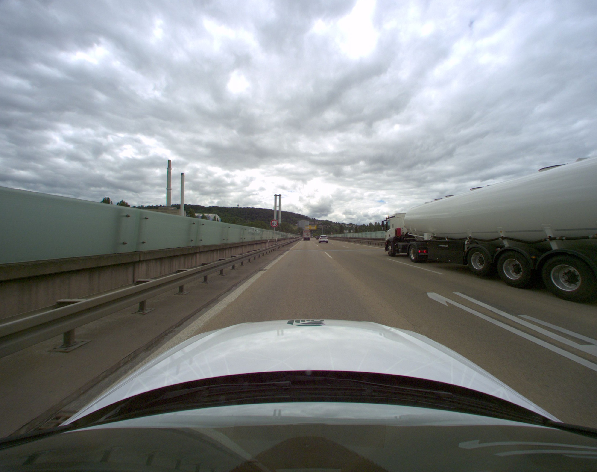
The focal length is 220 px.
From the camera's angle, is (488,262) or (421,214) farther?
(421,214)

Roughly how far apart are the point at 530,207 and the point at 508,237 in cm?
129

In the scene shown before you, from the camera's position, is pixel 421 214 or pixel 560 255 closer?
pixel 560 255

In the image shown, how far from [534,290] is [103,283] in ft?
33.5

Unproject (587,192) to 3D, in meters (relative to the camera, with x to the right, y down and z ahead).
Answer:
(6.15, -0.90, 4.82)

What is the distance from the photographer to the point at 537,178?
6093 mm

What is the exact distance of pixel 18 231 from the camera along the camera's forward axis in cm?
318

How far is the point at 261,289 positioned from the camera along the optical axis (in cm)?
655

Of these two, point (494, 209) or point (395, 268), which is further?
point (395, 268)

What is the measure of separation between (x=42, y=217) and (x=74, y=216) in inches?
18.3

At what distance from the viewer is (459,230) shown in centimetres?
898

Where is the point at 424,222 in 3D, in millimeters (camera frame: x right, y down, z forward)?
(6390, -626, 11754)

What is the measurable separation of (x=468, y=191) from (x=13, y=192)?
12402mm

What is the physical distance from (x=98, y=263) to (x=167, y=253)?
6.95 ft

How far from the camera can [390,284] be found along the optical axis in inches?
274

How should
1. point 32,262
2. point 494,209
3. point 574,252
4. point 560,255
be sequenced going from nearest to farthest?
point 32,262, point 574,252, point 560,255, point 494,209

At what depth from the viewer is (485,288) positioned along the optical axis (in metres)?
6.26

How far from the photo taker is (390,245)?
16304 millimetres

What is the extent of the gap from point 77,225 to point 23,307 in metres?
1.43

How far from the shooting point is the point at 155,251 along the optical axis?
234 inches

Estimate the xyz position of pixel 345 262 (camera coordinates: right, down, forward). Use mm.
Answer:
(2438, 1561, 12664)

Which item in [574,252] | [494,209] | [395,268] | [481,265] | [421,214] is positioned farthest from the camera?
[421,214]

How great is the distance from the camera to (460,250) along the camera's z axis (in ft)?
28.7
